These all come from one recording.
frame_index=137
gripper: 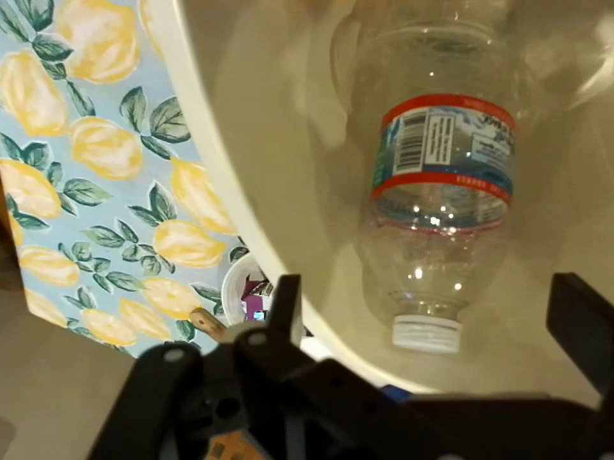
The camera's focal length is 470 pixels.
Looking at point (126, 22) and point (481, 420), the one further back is point (126, 22).
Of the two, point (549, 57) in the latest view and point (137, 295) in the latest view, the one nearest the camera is point (549, 57) in the latest view.
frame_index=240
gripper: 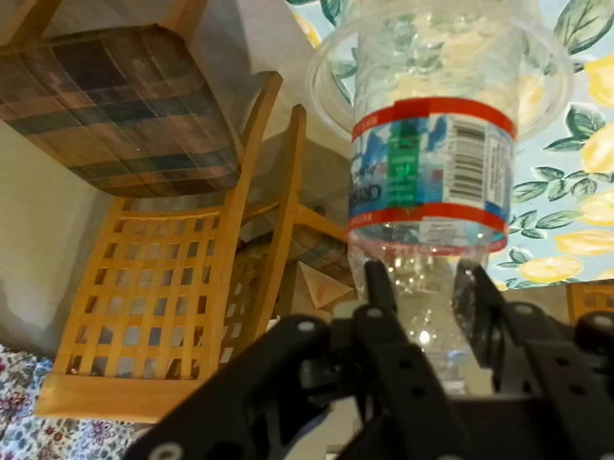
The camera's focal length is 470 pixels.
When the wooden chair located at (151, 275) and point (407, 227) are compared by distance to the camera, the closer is point (407, 227).
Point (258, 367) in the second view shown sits 10 cm from the camera.
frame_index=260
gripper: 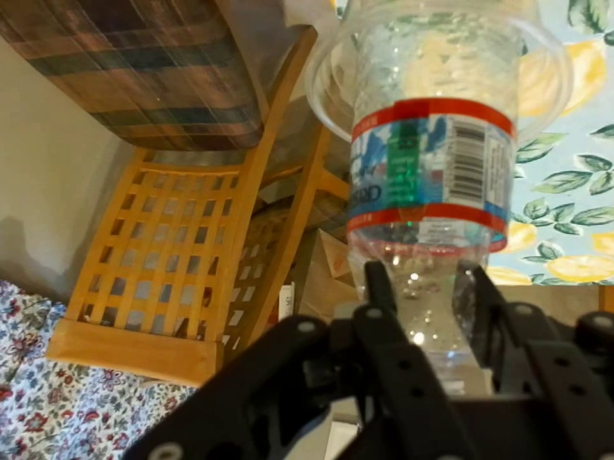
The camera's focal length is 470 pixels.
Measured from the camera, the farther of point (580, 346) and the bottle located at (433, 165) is the bottle located at (433, 165).
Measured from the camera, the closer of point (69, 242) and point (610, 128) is point (610, 128).
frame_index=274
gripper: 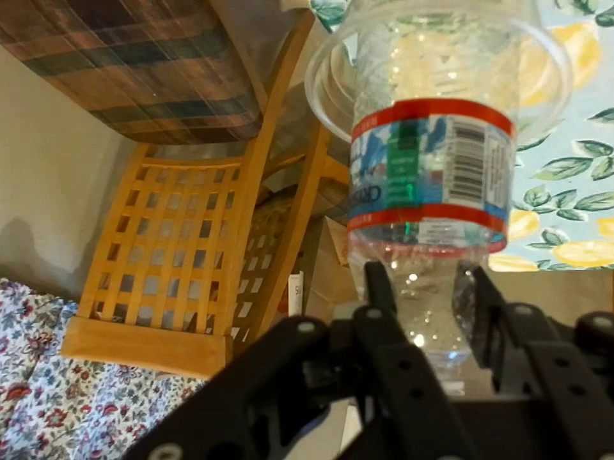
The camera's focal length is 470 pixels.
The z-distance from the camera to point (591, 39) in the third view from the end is 34 cm.
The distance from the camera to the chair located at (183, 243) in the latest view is 104 cm.
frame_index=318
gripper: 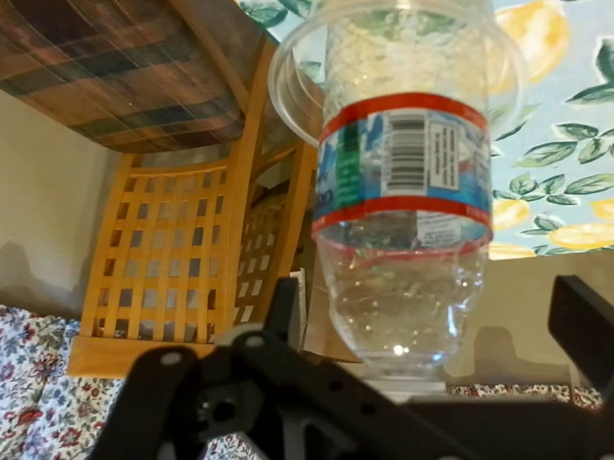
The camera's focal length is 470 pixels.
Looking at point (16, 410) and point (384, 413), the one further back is point (16, 410).
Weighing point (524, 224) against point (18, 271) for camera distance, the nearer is point (524, 224).
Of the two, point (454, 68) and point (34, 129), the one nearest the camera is point (454, 68).
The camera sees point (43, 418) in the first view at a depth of 138 cm.
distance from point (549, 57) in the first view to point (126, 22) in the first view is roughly 31 cm
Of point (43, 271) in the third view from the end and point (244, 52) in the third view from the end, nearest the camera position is point (244, 52) in the third view from the end.
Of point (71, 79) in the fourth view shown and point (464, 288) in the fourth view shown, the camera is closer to point (464, 288) in the fourth view shown.
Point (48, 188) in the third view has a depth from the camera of 114 cm.
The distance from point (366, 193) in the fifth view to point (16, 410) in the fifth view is 111 cm.
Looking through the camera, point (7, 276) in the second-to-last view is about 105 cm away.
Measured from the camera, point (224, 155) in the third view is 110 cm away.
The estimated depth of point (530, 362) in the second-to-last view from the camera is 10 cm.
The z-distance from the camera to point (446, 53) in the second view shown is 15 cm.
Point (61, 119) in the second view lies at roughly 95 cm from the camera.
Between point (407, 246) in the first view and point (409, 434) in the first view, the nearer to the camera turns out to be point (409, 434) in the first view.
